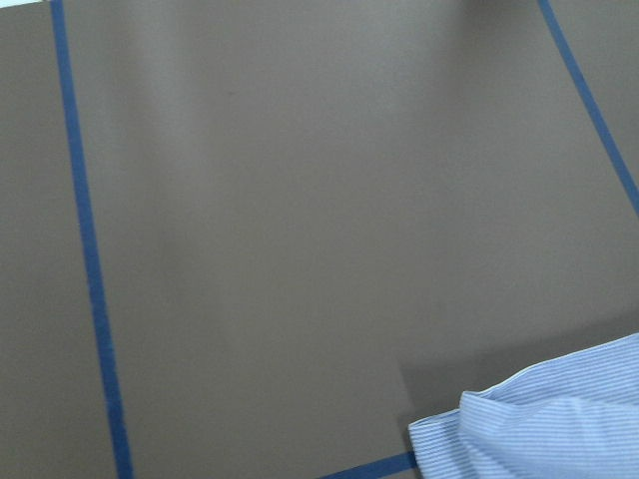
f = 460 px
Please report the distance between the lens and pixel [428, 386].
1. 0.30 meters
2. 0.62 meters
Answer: 1. 0.30 meters
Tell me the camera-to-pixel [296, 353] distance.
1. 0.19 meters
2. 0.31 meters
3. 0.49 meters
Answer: 2. 0.31 meters
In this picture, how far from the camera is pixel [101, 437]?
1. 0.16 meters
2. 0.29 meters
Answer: 2. 0.29 meters
